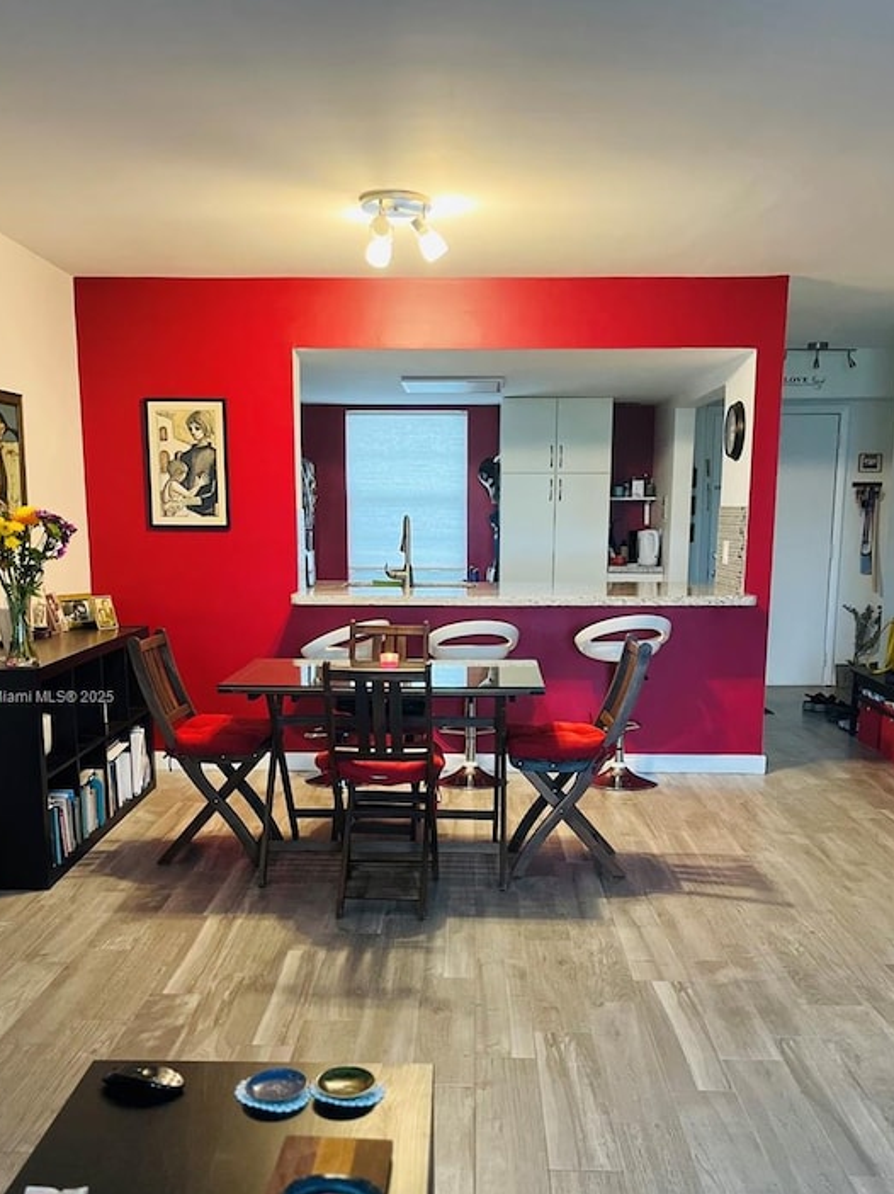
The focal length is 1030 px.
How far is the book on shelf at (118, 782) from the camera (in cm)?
476.6
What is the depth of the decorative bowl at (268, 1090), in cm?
183.5
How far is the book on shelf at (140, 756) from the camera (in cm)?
507.0
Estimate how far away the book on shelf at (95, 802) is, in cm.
441.2
